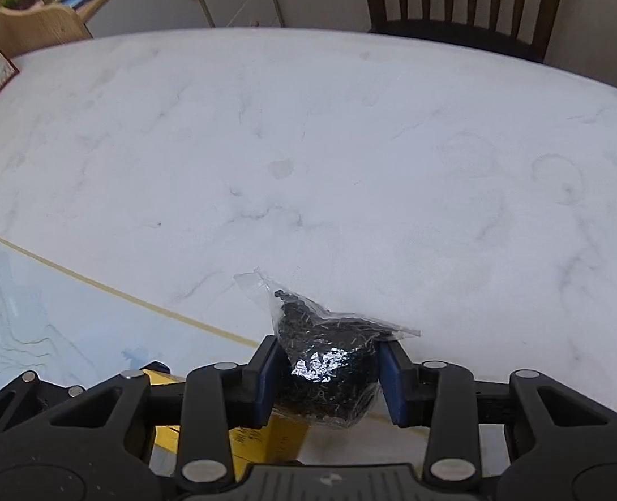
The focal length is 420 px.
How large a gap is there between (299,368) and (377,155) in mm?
213

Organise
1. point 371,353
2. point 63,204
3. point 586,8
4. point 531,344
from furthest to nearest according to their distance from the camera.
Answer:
point 586,8, point 63,204, point 531,344, point 371,353

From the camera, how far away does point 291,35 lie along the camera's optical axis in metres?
0.397

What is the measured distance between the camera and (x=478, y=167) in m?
0.286

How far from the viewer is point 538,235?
254mm

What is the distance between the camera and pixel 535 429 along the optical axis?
0.063 m

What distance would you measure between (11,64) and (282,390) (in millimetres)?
711

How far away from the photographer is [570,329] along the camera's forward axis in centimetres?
22.2

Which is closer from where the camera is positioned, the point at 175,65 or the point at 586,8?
the point at 175,65

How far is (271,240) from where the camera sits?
29.5 centimetres

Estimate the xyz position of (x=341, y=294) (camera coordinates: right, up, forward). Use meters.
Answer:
(0.020, -0.028, 0.266)

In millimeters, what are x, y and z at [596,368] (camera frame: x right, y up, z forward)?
(174, -73, 208)

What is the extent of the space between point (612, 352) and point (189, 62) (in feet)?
1.521

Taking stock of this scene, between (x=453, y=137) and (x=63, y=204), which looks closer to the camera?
(x=453, y=137)

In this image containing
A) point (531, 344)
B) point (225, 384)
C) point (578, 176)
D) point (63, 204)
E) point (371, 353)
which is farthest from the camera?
point (63, 204)

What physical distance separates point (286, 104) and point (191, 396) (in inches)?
12.26

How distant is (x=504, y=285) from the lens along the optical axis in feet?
0.804

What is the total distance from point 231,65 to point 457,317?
12.60 inches

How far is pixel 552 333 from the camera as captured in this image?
0.225 meters

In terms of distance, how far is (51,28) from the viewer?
1.717ft

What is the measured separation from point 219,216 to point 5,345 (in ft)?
0.785

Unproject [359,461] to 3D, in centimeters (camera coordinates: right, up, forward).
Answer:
(2.8, -12.0, 21.9)

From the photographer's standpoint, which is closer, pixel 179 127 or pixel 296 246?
pixel 296 246
